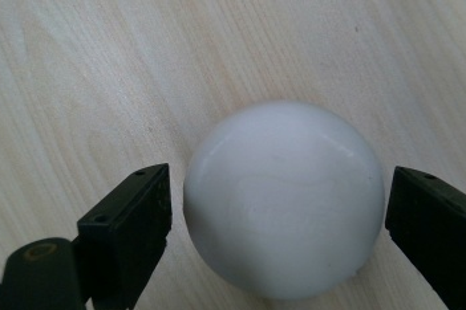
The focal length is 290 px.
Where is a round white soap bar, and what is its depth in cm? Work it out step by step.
Location: (284, 188)
Edges: (185, 200), (383, 200)
Size in pixels = 383 - 185 = 198 px
Physical size ~ 6.3 cm
Depth = focal length * physical size / size in pixels = 290 * 6.3 / 198 = 9.2 cm
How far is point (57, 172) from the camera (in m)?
0.12
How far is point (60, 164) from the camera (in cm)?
12.5
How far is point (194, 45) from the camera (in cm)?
11.8
